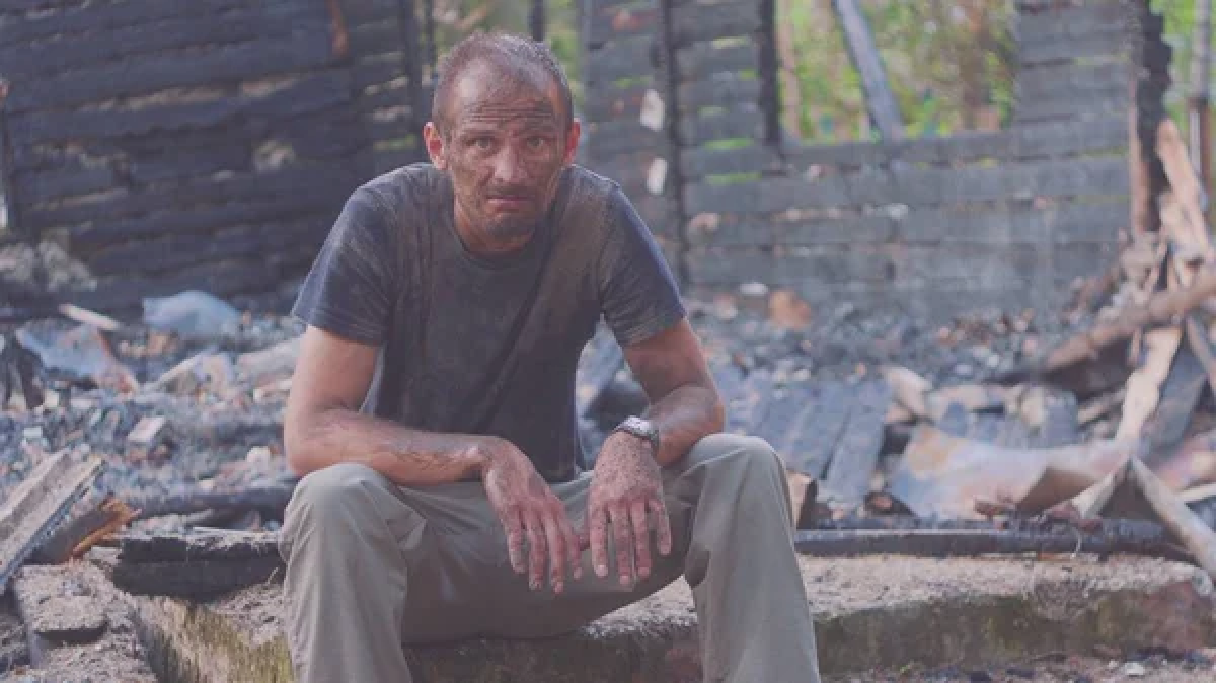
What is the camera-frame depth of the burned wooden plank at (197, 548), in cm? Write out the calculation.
Edges: (119, 549), (278, 543)
True size across the line of sight ≈ 37.5 cm
Size in pixels = √((278 - 119)² + (549 - 543)²) = 159 px
Focal length ≈ 1620 px
Distance from the camera = focal length × true size / size in pixels = 1620 × 37.5 / 159 = 382.1 cm
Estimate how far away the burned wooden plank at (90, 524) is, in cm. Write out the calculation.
Edges: (30, 562), (123, 500)
True size across the line of sight ≈ 32.4 cm
Size in pixels = √((123 - 30)² + (562 - 500)²) = 112 px
Distance from the camera = focal length × true size / size in pixels = 1620 × 32.4 / 112 = 468.6 cm
